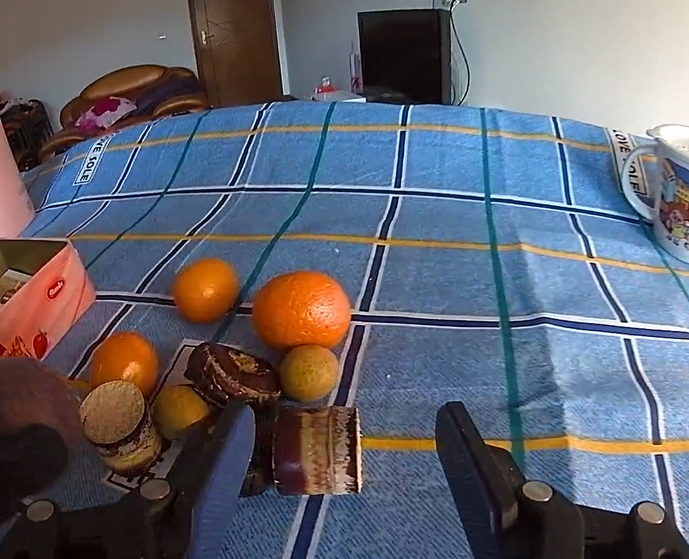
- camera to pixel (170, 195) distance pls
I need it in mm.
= 381
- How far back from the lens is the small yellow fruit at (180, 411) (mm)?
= 151
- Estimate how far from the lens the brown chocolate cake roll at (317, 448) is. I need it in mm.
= 128
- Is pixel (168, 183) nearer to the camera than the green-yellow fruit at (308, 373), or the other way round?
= green-yellow fruit at (308, 373)
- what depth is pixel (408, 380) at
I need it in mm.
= 185
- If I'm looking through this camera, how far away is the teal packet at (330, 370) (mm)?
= Teal packet not visible.
